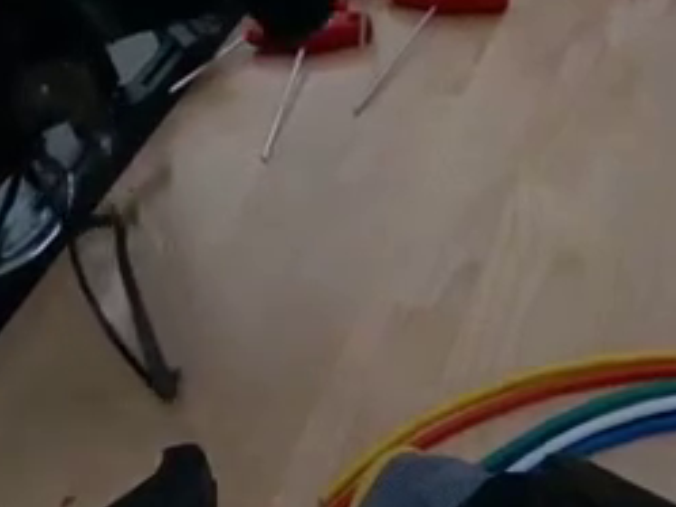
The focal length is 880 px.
[request] Which one is closer up, point 357,467 or point 571,234?
[reply] Point 357,467.
[request] Taking depth into account, what's the distance between point 308,101 and point 251,69?
[reply] 5.8 cm.
[request] If you measured straight from point 571,234 to point 9,402 with a ruler, what would you get?
[reply] 25.6 cm.
[request] Point 9,402 vs point 308,101, which is nearer the lens?
[reply] Point 9,402.
[request] Which is further into the scene, point 128,218 or point 251,69?
[reply] Point 251,69.
[request] Estimate the camera's range to point 17,237.
[reply] 43.3 cm.
[request] How far does point 17,237 sit from point 128,218?
[reply] 5.7 cm.
